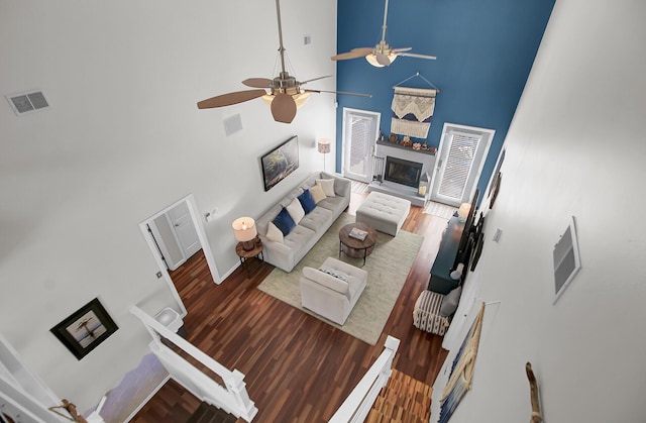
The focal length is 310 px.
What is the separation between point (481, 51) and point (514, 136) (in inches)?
89.0

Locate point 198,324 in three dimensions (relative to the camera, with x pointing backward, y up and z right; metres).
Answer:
(-5.14, -1.85, -2.04)

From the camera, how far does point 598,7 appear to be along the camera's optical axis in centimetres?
192

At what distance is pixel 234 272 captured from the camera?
608 centimetres

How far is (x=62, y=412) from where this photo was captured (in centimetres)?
342

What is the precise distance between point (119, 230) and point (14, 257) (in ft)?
3.14

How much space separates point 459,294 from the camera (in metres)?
4.48

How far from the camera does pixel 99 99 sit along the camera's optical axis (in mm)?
3227

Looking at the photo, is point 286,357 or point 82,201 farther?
point 286,357

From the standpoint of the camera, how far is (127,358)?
428 cm

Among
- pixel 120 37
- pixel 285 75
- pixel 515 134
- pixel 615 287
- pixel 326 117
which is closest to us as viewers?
pixel 615 287

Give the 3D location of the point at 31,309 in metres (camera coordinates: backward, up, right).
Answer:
(-3.14, -0.98, -2.91)

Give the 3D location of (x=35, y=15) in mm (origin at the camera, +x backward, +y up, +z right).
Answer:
(-2658, 1657, -2429)

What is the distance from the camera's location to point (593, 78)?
1498mm

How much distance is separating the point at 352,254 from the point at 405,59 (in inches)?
168

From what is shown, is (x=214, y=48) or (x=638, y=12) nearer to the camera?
(x=638, y=12)

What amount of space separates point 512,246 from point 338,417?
1869 mm

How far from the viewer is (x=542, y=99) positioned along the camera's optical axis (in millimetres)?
3051

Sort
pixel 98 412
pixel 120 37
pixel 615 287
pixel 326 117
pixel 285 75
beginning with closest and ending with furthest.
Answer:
pixel 615 287, pixel 285 75, pixel 120 37, pixel 98 412, pixel 326 117

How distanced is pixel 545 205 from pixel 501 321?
27.5 inches

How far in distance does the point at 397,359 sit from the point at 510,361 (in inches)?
140

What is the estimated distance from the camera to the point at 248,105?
5227 millimetres

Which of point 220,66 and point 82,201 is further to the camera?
point 220,66
